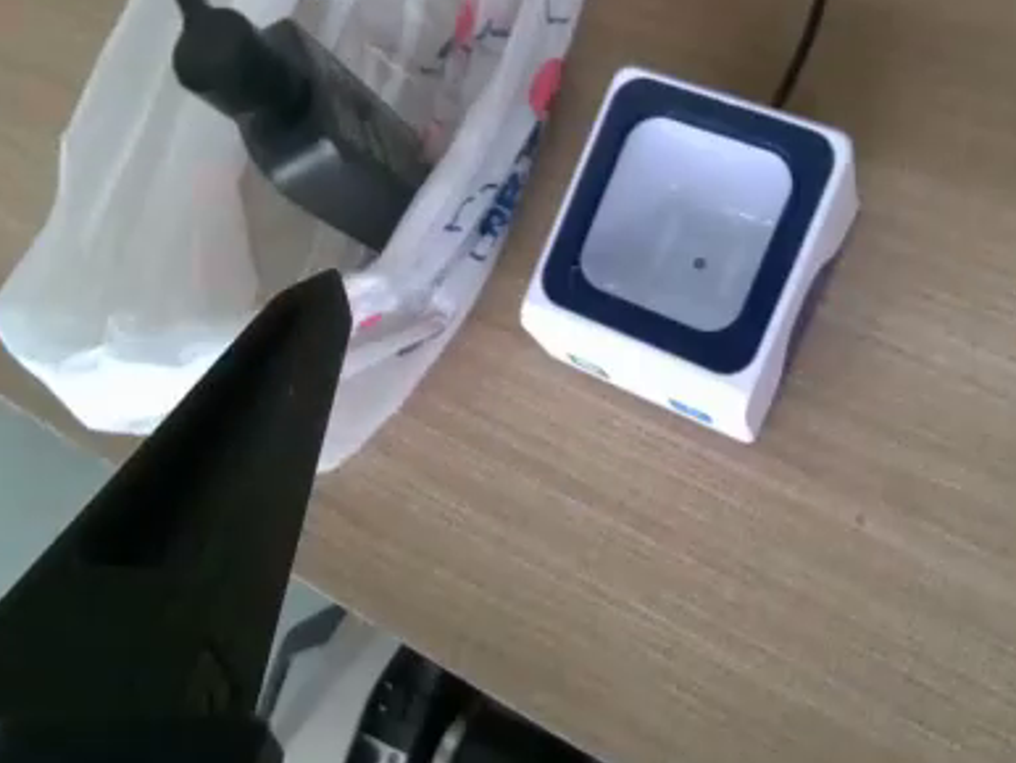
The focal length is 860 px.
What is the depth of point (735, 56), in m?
0.40
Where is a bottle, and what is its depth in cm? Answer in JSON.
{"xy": [298, 111], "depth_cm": 31.1}
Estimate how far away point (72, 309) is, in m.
0.36
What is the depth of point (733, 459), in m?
0.36
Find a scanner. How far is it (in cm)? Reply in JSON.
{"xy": [690, 243], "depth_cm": 31.4}
